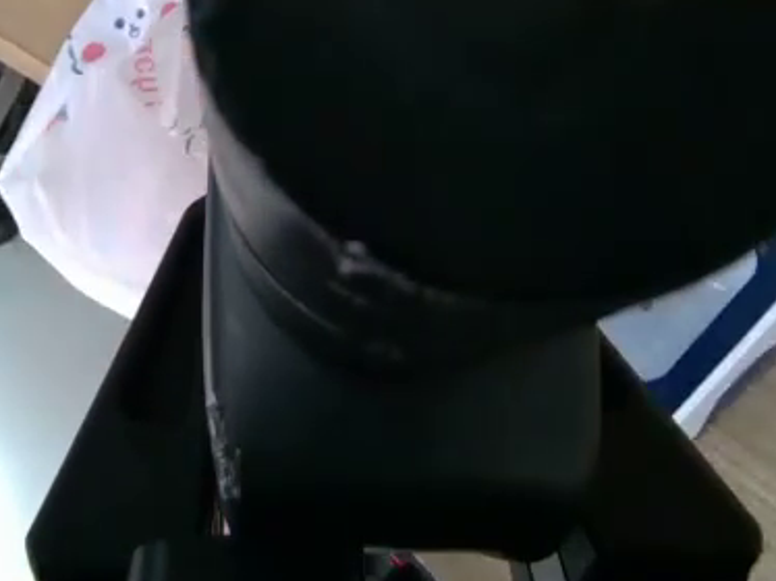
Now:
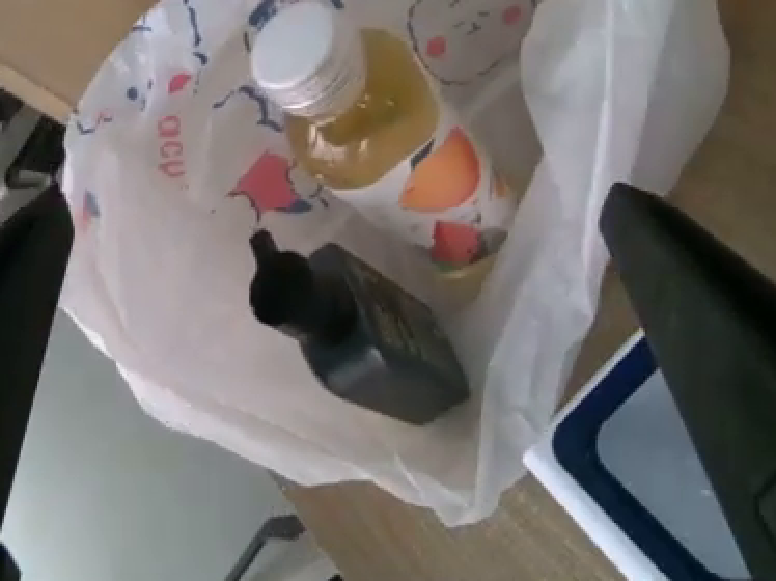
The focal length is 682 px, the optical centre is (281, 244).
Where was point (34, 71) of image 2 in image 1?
[10, 31]
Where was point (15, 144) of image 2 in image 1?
out of view
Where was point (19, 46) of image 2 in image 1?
out of view
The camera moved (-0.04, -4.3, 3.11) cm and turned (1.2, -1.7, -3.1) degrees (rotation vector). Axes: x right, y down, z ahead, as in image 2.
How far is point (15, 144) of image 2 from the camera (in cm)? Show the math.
Same point in image 1: out of view, so can't triangulate
Depth ≈ 175.2 cm
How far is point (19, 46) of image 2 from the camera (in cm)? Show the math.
Same point in image 1: out of view, so can't triangulate
Depth ≈ 59.6 cm
